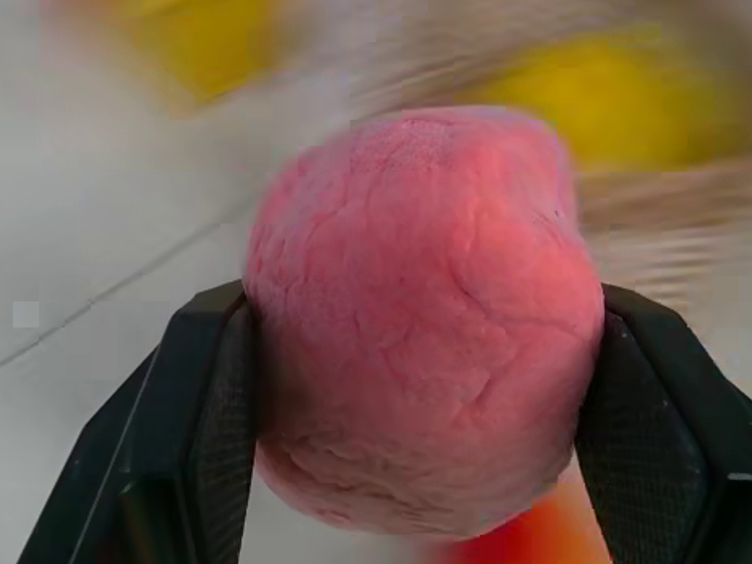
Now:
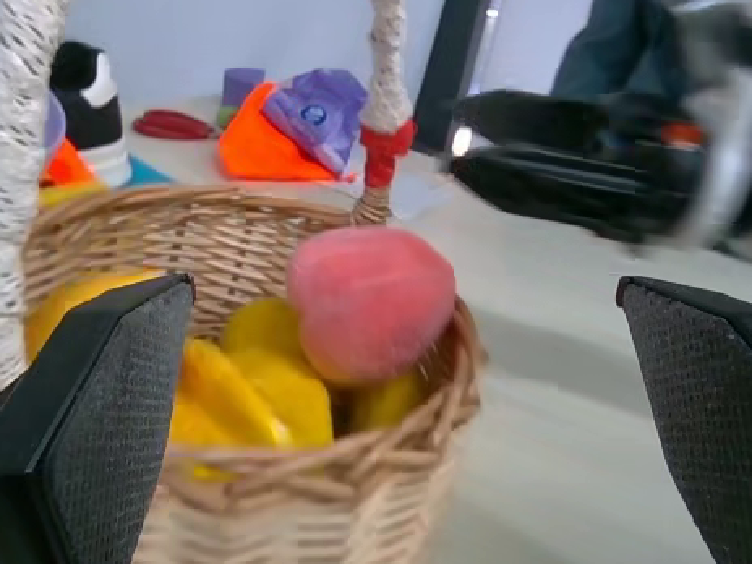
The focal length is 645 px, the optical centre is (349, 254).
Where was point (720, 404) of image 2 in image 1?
on the gripper
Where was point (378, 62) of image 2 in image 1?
out of view
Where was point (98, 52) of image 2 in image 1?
out of view
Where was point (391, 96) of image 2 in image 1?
out of view
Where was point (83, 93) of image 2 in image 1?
out of view
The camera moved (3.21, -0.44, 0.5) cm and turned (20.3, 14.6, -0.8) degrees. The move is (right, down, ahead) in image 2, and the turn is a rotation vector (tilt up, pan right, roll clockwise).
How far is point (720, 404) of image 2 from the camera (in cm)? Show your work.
Same point in image 1: it moves with the camera, so can't triangulate
Estimated depth ≈ 7.5 cm
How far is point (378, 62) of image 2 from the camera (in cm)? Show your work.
Same point in image 1: out of view, so can't triangulate
Estimated depth ≈ 27.0 cm
